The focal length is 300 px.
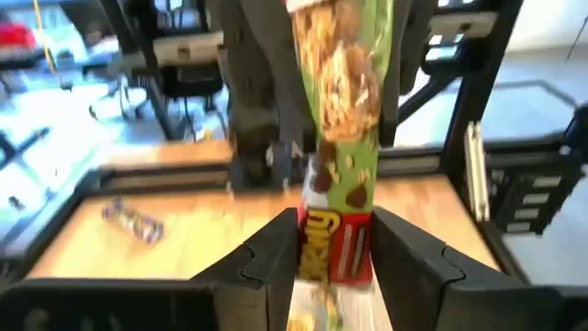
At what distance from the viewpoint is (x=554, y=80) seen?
2466 millimetres

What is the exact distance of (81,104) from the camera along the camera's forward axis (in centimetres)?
309.1

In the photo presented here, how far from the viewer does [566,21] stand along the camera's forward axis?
275.3 cm

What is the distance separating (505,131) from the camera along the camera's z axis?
200.3cm

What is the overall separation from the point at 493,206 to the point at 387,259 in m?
0.641

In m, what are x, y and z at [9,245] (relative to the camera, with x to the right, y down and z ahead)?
(-0.474, 0.126, 0.487)

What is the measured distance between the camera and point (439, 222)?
0.486 metres

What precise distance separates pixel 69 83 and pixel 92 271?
5.284 feet

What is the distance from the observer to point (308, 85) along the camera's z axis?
94 millimetres

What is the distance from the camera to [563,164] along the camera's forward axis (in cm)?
52.8

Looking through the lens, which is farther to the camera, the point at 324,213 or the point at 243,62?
the point at 243,62

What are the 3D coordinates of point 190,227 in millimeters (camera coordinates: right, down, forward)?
(-188, 104, 525)

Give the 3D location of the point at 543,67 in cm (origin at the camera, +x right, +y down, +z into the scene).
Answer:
(223.7, -91.6, 266.8)

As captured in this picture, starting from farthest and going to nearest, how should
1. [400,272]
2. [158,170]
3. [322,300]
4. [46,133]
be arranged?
[46,133]
[158,170]
[322,300]
[400,272]

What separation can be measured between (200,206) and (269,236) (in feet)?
1.694

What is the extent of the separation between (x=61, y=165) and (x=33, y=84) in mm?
1671

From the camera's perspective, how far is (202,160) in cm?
64.9

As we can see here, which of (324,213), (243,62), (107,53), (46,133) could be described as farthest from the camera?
(46,133)

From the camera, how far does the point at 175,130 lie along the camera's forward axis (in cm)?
236.6

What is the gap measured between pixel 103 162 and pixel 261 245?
739 mm

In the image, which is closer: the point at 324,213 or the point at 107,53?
the point at 324,213

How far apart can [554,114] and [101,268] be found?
2766mm

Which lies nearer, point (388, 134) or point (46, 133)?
point (388, 134)
